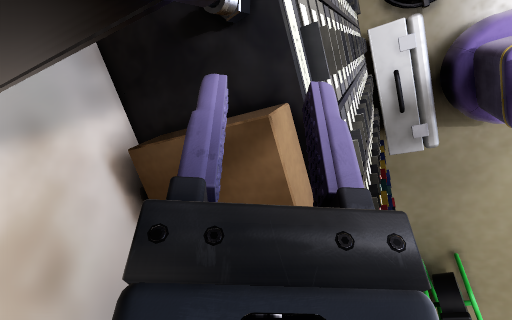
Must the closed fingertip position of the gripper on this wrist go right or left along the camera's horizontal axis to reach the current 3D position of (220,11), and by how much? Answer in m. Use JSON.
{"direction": "left", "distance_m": 0.025}

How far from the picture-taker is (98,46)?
0.783ft

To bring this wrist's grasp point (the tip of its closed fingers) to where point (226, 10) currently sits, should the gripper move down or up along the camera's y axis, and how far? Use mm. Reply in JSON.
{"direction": "up", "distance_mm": 56}

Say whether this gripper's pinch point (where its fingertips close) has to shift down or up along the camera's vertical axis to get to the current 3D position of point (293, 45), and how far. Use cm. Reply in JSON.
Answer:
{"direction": "up", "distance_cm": 5.0}

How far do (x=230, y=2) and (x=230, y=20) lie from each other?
0.015 m

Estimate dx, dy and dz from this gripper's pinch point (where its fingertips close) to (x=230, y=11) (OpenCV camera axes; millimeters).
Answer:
(-20, -58, 41)

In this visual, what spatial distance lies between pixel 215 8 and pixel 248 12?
3.0 cm

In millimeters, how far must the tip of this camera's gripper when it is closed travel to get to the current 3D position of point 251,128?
43

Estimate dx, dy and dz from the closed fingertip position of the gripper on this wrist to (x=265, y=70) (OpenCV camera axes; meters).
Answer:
(0.002, -0.031, 0.066)

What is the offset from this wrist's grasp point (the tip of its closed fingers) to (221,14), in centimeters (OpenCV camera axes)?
(-2.5, -5.6, 4.1)

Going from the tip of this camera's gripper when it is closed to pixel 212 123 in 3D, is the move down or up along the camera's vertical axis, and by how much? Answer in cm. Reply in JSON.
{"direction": "down", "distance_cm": 1.7}

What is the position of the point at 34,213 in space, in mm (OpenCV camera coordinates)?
(-142, 34, 180)

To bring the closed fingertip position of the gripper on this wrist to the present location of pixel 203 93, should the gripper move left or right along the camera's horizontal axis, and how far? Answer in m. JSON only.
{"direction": "left", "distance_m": 0.025}

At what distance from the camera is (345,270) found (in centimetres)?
6.4

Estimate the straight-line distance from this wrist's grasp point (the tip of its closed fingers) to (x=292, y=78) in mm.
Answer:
68

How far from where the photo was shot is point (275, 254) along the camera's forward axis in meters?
0.065

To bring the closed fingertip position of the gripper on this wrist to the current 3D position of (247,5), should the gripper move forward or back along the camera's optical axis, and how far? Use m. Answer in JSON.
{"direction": "forward", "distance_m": 0.050}

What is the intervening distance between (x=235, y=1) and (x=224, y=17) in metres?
0.012

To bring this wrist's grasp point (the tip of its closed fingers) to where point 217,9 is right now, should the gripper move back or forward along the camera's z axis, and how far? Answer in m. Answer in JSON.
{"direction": "forward", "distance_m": 0.031}

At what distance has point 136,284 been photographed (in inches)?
2.34
